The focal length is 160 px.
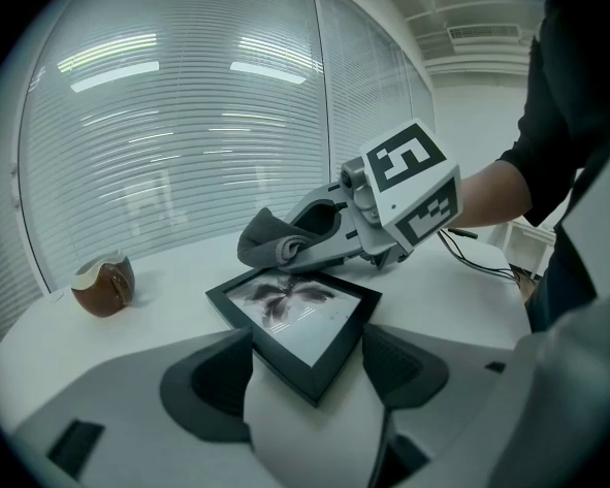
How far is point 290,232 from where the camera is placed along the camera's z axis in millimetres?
168

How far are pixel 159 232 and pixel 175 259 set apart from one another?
0.153 meters

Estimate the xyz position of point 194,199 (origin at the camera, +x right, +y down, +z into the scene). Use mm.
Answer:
(-312, -128, 380)

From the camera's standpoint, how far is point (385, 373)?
54 millimetres

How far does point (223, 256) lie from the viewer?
0.928 ft

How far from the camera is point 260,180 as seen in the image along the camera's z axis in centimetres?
48.2

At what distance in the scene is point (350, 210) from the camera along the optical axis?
0.490 ft

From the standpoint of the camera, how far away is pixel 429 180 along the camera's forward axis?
0.077 m

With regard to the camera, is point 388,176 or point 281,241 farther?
point 281,241

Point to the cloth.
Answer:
(269, 238)

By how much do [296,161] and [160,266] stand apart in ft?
1.733

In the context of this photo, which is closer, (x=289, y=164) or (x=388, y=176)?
(x=388, y=176)

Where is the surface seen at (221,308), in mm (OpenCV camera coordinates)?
(-78, 60, 128)

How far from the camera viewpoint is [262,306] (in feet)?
0.450

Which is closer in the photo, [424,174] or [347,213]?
[424,174]

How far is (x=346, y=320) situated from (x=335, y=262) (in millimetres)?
60

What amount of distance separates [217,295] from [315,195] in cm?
15.7

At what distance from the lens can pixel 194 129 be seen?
1.040 feet
